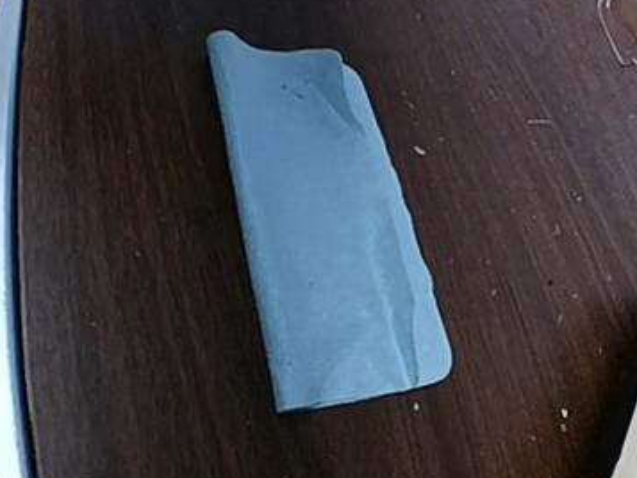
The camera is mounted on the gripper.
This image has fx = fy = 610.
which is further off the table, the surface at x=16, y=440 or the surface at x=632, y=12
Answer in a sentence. The surface at x=632, y=12 is higher.
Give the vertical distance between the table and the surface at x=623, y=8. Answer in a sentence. Its height is 2.0 cm.
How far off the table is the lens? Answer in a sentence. It's 16.9 cm up.
